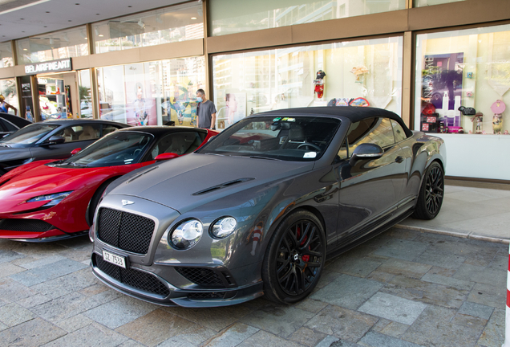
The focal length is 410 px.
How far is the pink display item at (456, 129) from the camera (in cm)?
828.1
